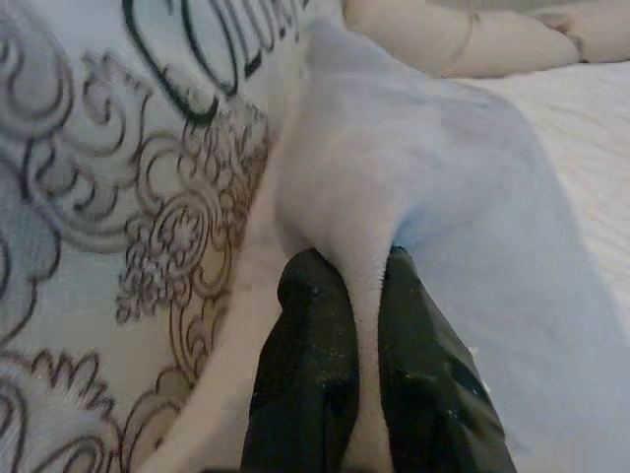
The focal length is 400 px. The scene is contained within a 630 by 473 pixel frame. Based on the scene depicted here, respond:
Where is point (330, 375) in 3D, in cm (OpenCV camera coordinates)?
(0.2, 2.0, 6.0)

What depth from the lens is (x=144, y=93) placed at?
131 mm

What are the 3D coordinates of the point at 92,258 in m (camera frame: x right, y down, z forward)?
(-0.059, 0.005, 0.106)

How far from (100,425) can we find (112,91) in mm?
94

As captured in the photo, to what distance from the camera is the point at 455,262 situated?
0.365 ft

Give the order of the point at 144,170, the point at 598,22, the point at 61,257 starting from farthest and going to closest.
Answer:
the point at 598,22
the point at 144,170
the point at 61,257

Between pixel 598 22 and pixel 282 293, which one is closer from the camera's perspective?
pixel 282 293

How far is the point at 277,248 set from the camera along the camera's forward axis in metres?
0.138

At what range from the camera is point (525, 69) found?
34.96 inches

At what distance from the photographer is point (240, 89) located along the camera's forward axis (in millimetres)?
199

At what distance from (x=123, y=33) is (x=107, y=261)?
74 millimetres

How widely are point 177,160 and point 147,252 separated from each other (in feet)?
0.120

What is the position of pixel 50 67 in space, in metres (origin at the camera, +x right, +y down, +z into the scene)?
(-0.066, -0.043, 0.099)

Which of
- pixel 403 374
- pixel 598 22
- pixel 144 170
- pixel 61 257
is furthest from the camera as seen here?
pixel 598 22

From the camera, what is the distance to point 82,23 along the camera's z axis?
0.366 feet

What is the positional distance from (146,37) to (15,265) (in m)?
0.090

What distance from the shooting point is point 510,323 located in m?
0.113

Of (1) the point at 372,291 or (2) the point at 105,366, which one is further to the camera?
(2) the point at 105,366

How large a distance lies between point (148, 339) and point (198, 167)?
6.6cm

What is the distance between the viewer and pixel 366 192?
8.5cm

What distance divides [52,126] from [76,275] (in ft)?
0.122

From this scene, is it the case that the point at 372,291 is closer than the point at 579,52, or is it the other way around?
the point at 372,291

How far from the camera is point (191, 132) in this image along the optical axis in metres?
0.153
